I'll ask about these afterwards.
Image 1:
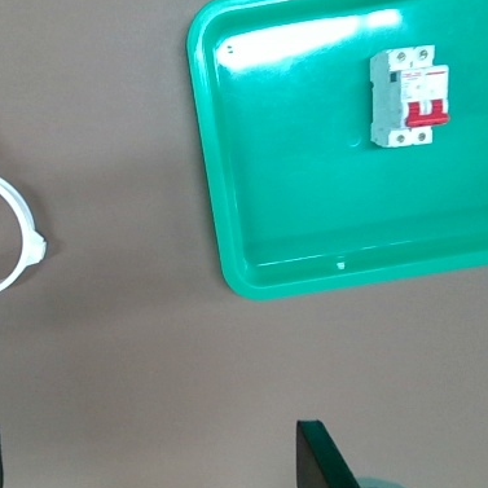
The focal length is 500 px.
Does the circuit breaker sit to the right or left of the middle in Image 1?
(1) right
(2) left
1
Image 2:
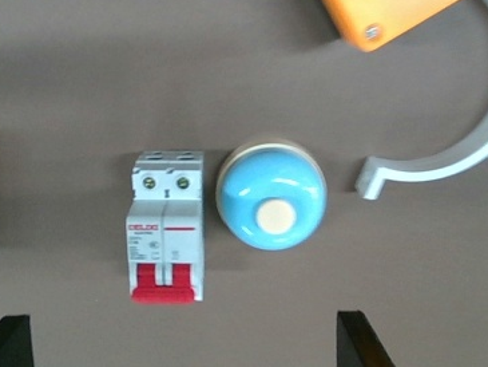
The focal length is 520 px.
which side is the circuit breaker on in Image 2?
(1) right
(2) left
2
